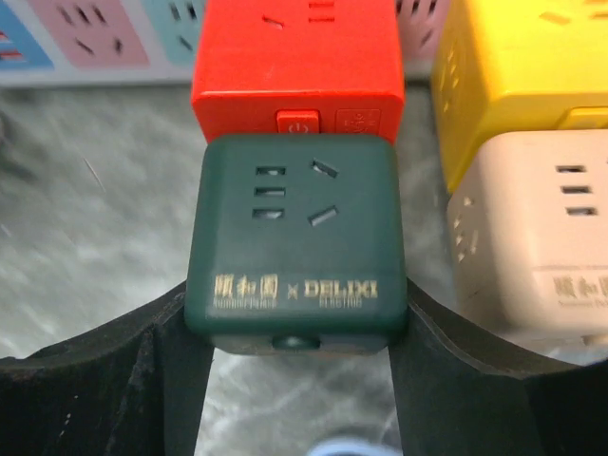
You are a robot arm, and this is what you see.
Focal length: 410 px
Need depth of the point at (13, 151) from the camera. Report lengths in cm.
20.5 centimeters
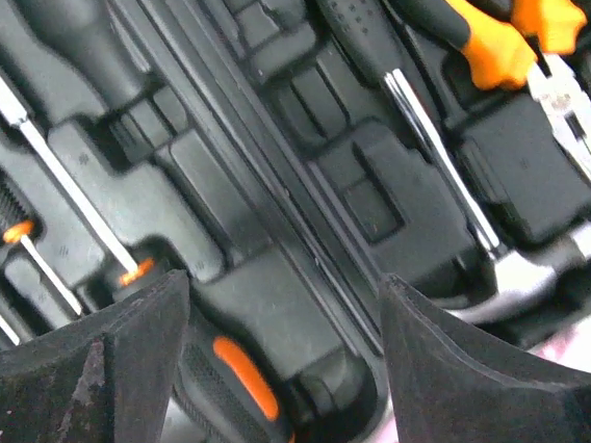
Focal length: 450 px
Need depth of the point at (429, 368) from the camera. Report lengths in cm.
8.9 centimeters
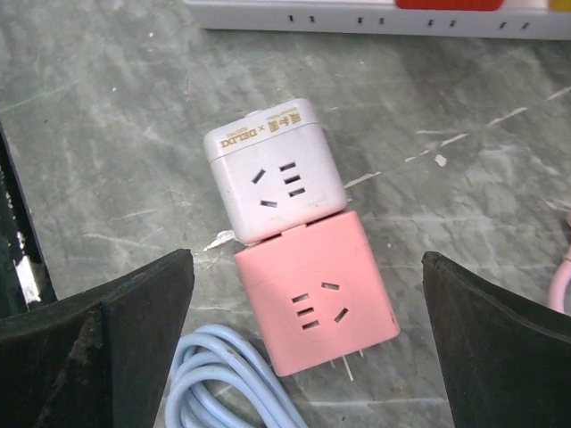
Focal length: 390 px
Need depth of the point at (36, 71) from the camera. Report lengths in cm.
28.0 centimeters
